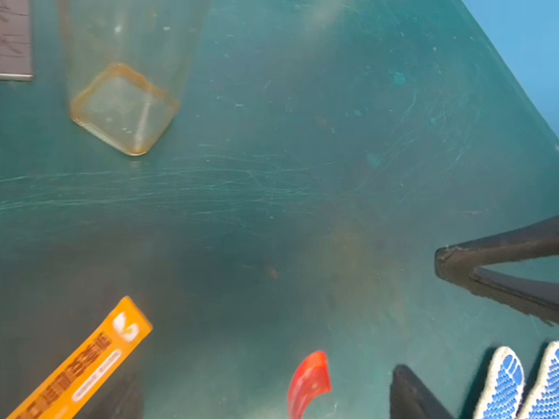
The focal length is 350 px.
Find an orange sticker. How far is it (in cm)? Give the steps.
Position in the image: (63, 394)
Opposite edges: (56, 368), (88, 400)
Size in the image = √((88 - 56)² + (400 - 368)²) = 45 px
Real size ≈ 2.0 cm
Depth = focal length · real size / size in the image = 350 · 2.0 / 45 = 15.6 cm
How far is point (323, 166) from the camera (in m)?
0.28
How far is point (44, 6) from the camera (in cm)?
23.2
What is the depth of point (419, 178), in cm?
31.6
